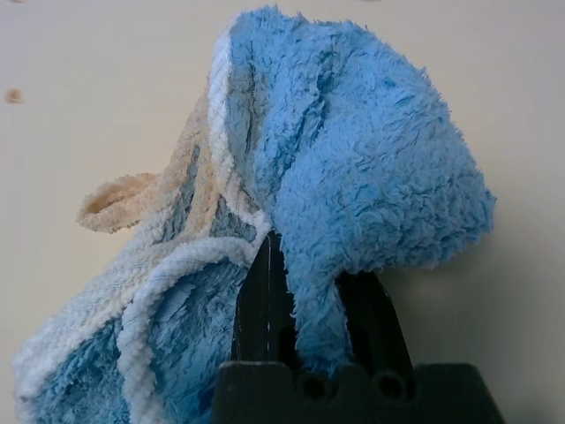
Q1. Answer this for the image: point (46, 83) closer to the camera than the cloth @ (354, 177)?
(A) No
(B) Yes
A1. (A) No

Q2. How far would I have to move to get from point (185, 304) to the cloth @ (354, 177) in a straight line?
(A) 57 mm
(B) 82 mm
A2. (A) 57 mm

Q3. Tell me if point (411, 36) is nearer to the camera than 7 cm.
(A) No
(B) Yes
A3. (A) No

